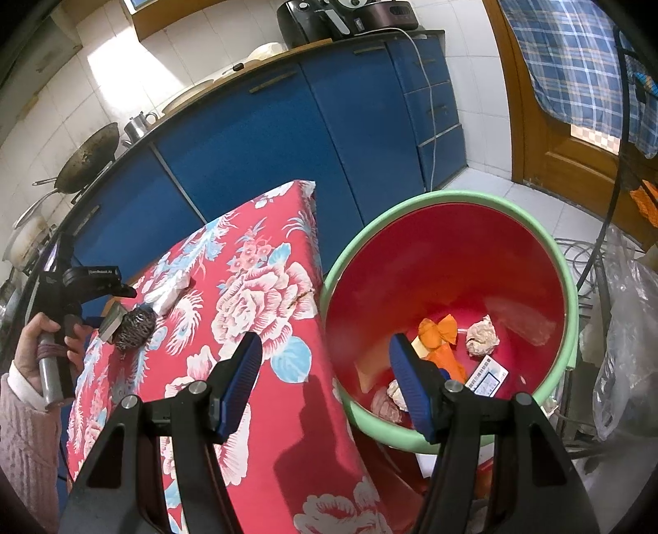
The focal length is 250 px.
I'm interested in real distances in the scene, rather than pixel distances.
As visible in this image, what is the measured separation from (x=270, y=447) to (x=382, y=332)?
0.259 metres

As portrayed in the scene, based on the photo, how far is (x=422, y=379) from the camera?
7.9cm

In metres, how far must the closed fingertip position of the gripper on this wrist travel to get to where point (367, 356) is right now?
0.217

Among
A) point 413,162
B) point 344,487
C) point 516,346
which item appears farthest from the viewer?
point 413,162

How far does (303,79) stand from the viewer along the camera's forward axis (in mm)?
579

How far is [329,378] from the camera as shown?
154mm

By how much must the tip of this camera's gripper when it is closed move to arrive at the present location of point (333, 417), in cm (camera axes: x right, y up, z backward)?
(0.2, -5.1, -0.5)

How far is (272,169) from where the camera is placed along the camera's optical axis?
2.229 ft

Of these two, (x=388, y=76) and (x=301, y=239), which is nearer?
(x=301, y=239)

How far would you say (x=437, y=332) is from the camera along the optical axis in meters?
0.371

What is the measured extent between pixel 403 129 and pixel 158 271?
946mm

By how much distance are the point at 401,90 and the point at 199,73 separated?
0.862 m

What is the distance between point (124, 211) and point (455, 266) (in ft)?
2.451

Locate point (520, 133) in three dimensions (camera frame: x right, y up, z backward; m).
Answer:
(0.861, 0.623, -0.754)

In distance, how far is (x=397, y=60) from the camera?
0.672 m

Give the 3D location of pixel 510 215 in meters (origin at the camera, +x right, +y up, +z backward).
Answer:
(0.180, 0.056, -0.196)

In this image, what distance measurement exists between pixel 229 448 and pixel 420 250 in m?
0.293

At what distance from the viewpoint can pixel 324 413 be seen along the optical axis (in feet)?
0.452

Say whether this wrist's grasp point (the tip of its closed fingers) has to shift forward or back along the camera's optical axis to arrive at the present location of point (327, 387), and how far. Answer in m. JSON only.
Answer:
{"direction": "forward", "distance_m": 0.020}

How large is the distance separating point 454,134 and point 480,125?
6.24 inches

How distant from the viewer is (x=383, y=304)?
1.124ft

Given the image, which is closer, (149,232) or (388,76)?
(149,232)

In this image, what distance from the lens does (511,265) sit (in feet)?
0.764

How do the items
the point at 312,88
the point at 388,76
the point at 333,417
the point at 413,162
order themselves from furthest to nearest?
the point at 413,162 → the point at 388,76 → the point at 312,88 → the point at 333,417

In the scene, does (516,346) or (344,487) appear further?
(516,346)

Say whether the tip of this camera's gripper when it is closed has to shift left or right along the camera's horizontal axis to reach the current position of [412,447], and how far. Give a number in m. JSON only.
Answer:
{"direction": "right", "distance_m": 0.052}

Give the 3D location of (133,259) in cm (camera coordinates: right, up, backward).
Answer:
(-55.1, 3.6, -55.9)
